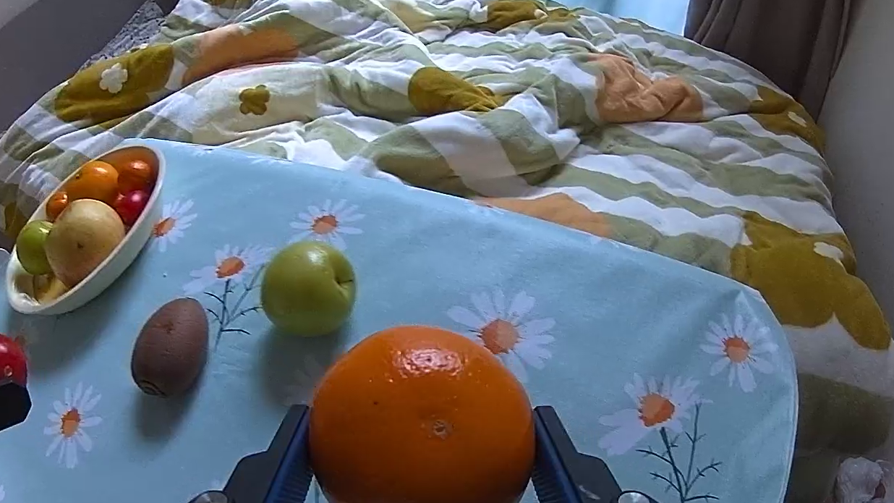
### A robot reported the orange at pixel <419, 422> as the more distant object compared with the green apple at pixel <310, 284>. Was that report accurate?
no

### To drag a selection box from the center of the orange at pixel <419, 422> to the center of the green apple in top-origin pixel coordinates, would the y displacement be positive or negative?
negative

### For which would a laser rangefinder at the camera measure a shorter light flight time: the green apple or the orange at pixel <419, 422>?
the orange

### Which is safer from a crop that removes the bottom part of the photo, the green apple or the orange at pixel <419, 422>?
the green apple

